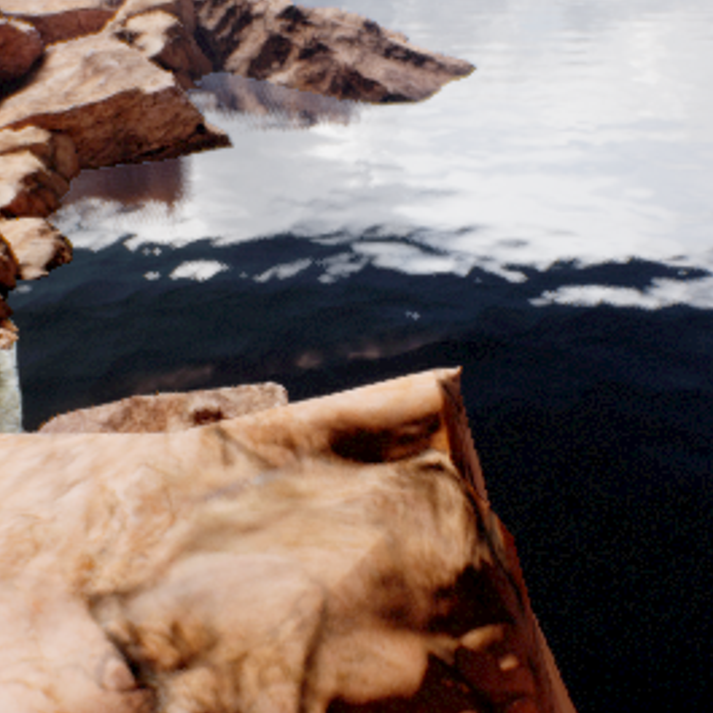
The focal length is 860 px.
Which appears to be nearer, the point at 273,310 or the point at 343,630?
the point at 343,630

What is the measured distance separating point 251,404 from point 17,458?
33032 mm

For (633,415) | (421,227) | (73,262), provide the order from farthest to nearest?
1. (421,227)
2. (73,262)
3. (633,415)

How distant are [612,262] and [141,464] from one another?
6102 centimetres

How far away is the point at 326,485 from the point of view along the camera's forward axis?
14000 millimetres

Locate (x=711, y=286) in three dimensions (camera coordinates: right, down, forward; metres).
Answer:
(26.67, -5.54, 66.43)

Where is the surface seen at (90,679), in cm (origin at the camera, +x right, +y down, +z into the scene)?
(-320, 380, 1046)

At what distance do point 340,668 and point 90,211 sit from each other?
65.8 meters

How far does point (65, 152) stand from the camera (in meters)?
76.1

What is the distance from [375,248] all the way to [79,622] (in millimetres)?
58839

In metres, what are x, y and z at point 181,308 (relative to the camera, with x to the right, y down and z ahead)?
(-12.08, -3.45, 58.20)

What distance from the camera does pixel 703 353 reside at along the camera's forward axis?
5764 centimetres

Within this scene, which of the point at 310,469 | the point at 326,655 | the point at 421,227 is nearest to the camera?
the point at 326,655

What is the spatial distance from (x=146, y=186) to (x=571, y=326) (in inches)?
1591

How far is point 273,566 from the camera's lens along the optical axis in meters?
12.5

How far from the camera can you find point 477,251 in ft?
227

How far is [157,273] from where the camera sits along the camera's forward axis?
205 feet

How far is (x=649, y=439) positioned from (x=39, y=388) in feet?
113

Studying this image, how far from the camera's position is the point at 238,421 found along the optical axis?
14546 mm

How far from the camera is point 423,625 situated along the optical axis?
506 inches

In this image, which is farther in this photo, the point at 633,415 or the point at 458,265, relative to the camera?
the point at 458,265

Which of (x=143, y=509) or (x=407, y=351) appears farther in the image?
(x=407, y=351)

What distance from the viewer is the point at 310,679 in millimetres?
11478
